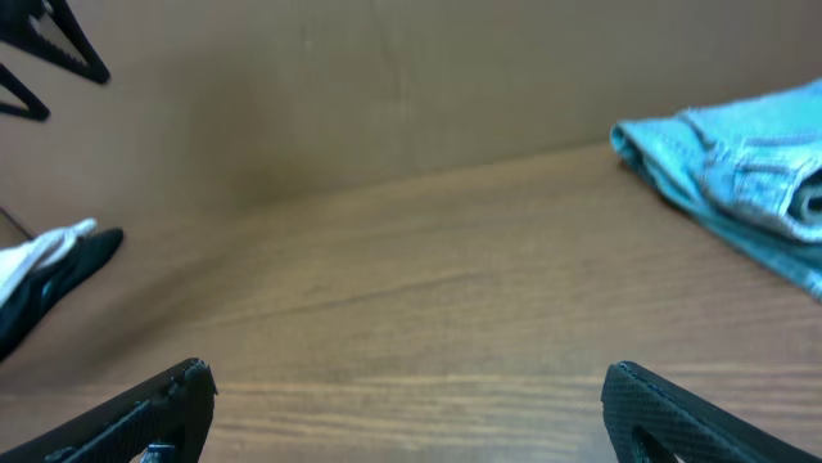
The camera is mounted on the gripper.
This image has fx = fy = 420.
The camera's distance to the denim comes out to 327 mm.
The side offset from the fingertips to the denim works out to 253 mm right.
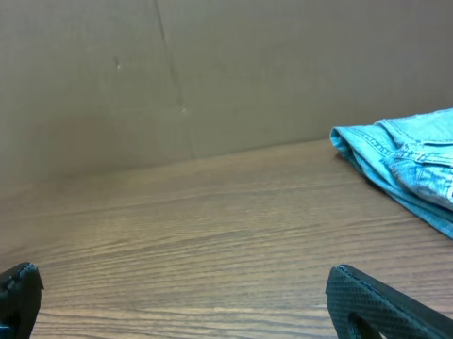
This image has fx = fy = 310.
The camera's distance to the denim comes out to 336 mm.
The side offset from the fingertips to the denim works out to 260 mm right.
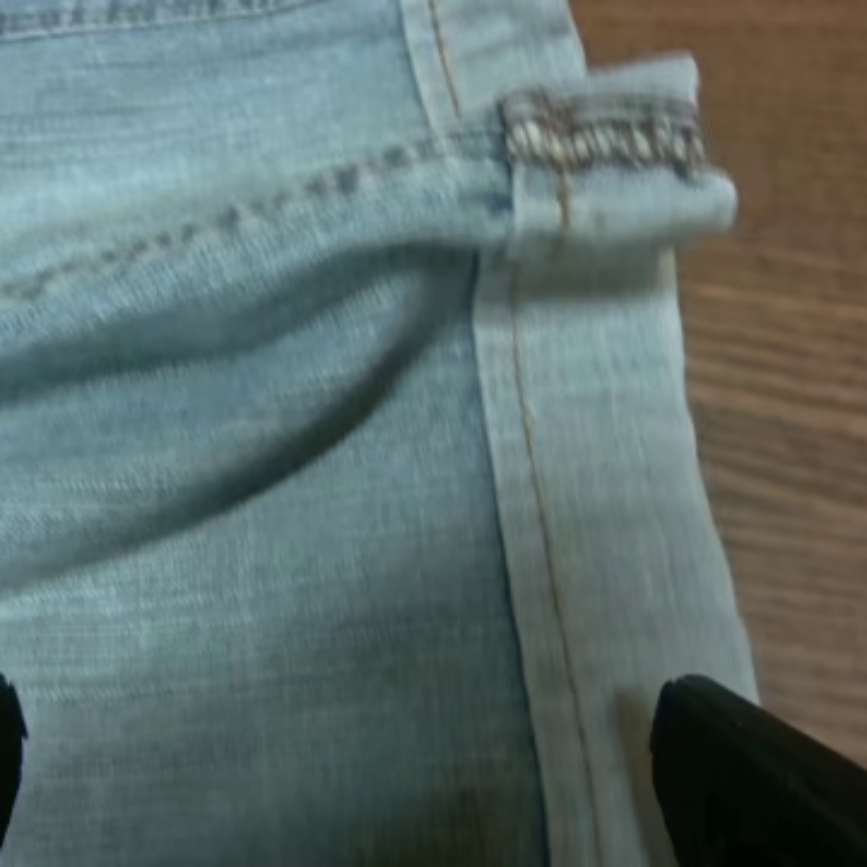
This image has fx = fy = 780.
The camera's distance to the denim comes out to 160 mm.
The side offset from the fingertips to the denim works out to 42 mm left.
